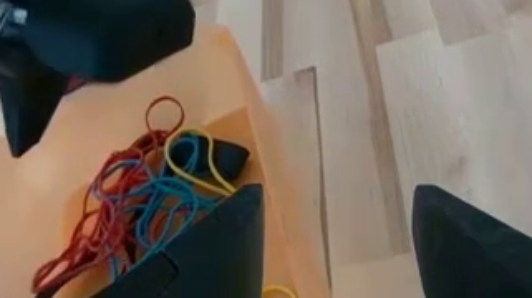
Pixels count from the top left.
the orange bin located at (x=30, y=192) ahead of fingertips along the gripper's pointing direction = 252 mm
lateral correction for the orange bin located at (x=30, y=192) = Left
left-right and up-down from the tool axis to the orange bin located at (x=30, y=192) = 203 mm to the left and 133 mm down
